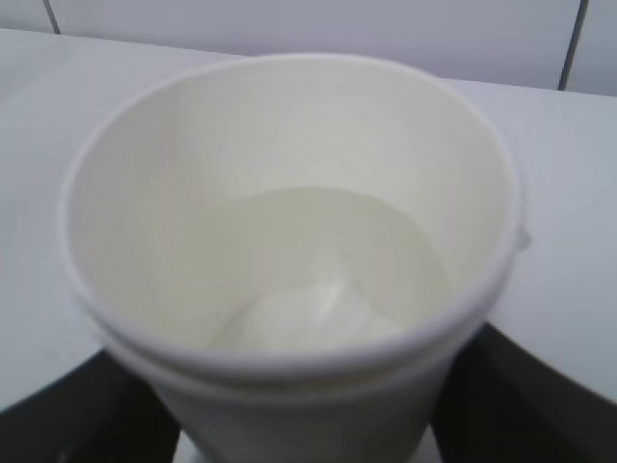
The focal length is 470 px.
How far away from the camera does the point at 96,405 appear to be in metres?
0.071

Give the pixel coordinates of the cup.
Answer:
(290,145)

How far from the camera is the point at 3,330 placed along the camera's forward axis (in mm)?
168

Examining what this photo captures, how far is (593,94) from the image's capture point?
0.285 meters

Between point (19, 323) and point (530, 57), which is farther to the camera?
point (530, 57)

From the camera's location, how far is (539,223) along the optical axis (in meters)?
0.190

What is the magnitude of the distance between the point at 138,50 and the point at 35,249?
0.723 ft

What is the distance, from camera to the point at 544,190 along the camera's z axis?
0.674ft

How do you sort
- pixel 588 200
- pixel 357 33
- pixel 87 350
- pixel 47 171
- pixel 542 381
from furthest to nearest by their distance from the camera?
pixel 357 33 → pixel 47 171 → pixel 588 200 → pixel 87 350 → pixel 542 381

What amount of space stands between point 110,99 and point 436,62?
213mm

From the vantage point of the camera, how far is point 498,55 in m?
0.293

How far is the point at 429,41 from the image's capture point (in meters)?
0.305

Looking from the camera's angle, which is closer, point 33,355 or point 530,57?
point 33,355

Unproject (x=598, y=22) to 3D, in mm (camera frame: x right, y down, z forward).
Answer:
(159, -106, 264)

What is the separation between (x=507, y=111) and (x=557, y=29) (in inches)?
2.45

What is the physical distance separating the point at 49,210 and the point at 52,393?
6.73 inches

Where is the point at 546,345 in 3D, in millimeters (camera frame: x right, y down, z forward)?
(73, 41, 148)

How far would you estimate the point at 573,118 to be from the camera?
24.9 centimetres
